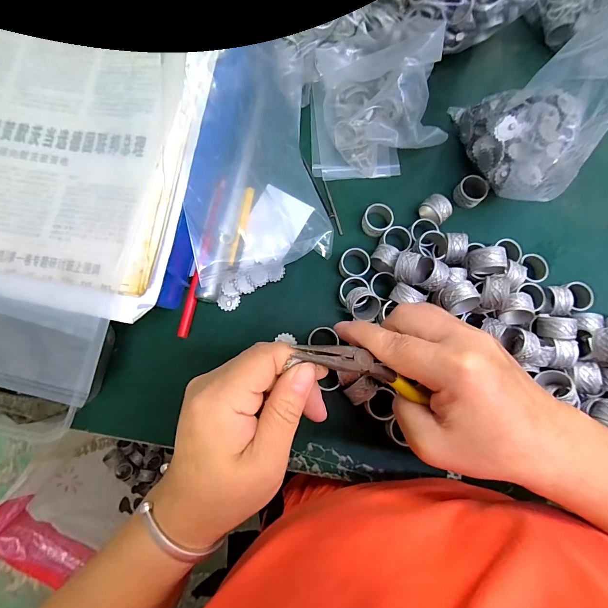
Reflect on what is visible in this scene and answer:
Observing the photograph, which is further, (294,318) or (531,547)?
(294,318)

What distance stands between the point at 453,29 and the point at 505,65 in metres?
0.12

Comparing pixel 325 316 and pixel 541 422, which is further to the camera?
pixel 325 316

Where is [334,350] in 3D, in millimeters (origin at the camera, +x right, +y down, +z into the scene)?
(17, 26, 188)

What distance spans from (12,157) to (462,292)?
34.9 centimetres

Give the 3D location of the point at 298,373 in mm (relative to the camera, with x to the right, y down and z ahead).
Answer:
(-3, 37, 179)

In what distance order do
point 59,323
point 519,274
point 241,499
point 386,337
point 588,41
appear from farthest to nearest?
point 588,41
point 519,274
point 59,323
point 386,337
point 241,499

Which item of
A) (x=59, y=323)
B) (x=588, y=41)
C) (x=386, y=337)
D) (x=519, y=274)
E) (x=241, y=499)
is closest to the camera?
(x=241, y=499)

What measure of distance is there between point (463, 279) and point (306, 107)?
239 millimetres

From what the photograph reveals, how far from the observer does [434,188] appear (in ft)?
1.12

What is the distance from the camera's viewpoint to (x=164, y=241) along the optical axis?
9.12 inches

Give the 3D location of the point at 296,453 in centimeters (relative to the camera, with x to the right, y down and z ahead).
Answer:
(-0.6, 13.1, 29.1)

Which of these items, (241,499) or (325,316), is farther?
(325,316)

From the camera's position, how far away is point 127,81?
244 millimetres

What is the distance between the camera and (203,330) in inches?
12.11

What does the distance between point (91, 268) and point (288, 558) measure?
21.0 cm

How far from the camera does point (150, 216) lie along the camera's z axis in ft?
0.74

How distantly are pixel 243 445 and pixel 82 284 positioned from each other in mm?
154

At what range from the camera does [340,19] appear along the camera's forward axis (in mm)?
323

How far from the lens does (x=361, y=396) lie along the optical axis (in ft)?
0.91

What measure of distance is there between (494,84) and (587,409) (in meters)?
0.35

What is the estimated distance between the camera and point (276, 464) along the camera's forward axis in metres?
0.16

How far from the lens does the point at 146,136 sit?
237 mm
